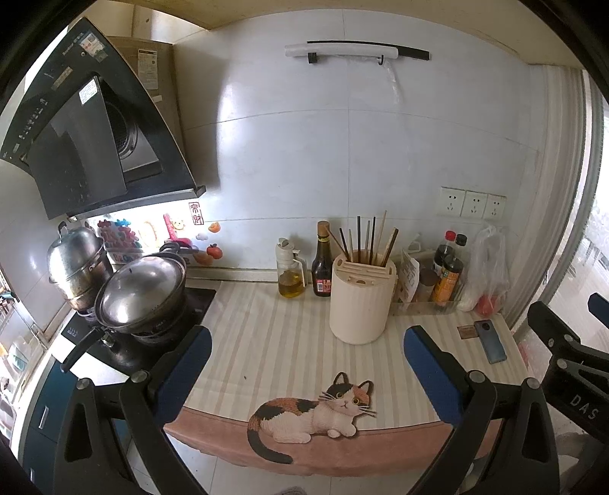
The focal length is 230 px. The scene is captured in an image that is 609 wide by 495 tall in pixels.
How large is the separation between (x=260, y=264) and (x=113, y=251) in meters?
0.647

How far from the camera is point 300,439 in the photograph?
32.7 centimetres

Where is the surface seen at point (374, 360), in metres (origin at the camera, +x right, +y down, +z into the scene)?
(0.148, 0.229, 0.463)

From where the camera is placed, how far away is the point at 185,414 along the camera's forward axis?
1.143 ft

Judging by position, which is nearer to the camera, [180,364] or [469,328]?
[180,364]

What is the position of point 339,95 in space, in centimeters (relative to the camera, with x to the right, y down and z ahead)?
(6.6, -33.7, 39.7)

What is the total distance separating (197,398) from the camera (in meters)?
0.386

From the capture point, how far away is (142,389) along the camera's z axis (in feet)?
0.185

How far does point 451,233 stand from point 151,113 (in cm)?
72.5

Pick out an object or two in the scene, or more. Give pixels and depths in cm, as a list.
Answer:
- utensil holder (361, 300): 42.8 cm
- dark sauce bottle (322, 266): 59.4 cm
- phone (490, 340): 44.2 cm
- oil dispenser (289, 272): 60.6 cm
- striped counter mat (274, 342): 52.0 cm
- lidded wok (142, 291): 45.9 cm

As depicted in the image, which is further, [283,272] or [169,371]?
[283,272]

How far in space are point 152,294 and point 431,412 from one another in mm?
669

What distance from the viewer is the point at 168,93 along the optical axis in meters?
0.358

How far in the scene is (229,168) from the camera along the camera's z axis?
514 millimetres

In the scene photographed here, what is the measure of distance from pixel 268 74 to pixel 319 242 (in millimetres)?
416

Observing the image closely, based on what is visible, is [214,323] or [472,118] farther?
[214,323]

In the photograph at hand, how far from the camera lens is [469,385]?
0.061 m

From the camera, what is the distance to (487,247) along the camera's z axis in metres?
0.450
